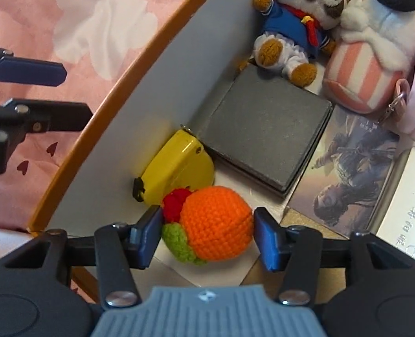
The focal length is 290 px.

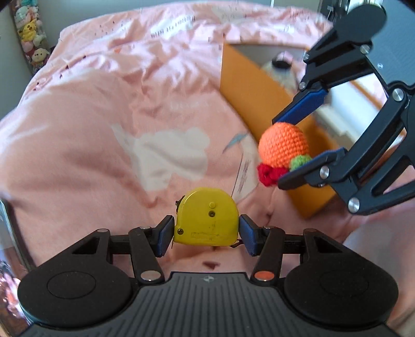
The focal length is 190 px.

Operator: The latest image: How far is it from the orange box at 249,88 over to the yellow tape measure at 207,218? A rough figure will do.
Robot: about 8 inches
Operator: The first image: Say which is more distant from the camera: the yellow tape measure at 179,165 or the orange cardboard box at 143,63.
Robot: the yellow tape measure
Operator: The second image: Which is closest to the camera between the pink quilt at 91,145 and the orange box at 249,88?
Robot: the pink quilt
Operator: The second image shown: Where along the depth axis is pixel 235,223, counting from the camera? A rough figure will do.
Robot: about 6 inches
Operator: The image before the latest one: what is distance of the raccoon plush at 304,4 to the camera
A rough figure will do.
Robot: about 7 inches
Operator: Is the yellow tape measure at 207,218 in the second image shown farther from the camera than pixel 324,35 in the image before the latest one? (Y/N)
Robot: N
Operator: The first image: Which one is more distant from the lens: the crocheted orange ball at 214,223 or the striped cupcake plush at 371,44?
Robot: the striped cupcake plush
